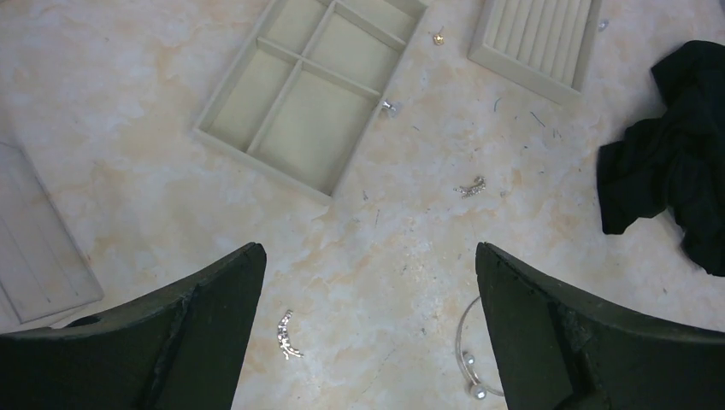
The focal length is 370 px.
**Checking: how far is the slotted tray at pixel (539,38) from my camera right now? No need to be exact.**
0.42 meters

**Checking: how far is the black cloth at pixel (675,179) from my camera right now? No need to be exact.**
0.40 meters

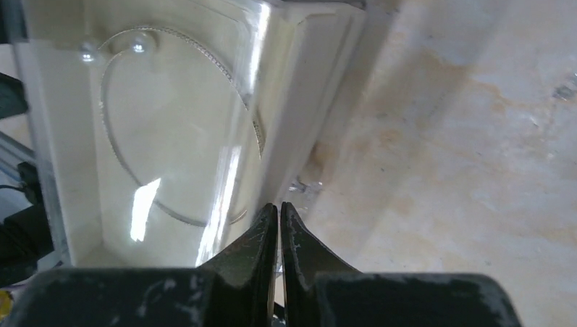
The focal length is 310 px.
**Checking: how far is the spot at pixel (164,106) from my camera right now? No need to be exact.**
0.16 meters

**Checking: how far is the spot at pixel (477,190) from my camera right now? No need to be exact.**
0.18 meters

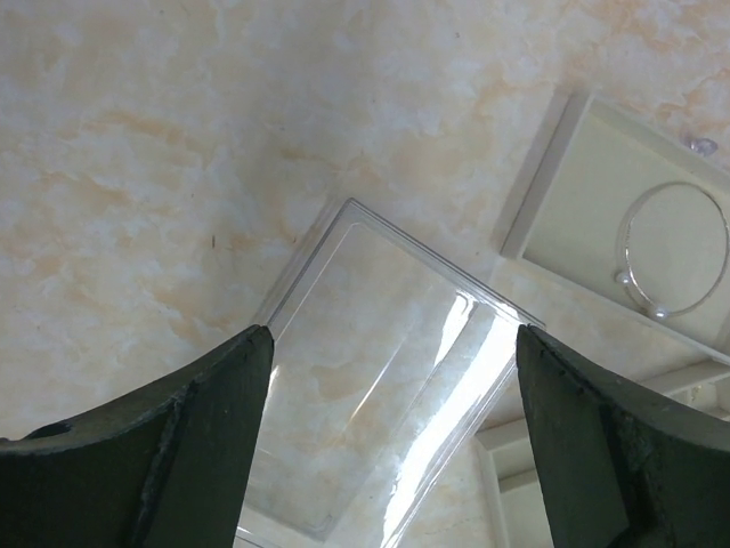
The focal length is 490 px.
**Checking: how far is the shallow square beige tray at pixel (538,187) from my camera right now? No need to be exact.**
0.36 meters

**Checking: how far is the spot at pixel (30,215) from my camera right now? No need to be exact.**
0.33 meters

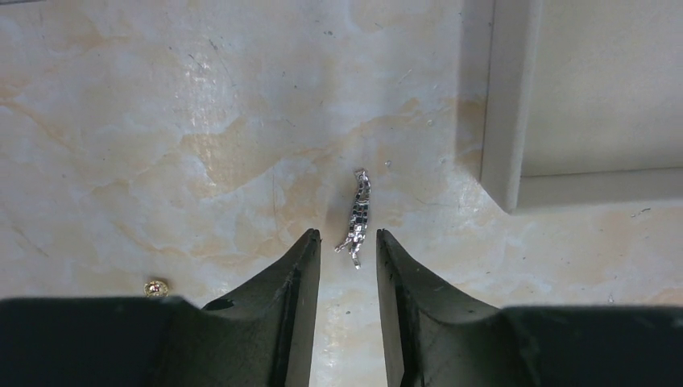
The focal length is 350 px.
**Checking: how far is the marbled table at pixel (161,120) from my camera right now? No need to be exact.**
0.15 meters

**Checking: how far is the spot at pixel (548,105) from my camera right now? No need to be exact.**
0.14 meters

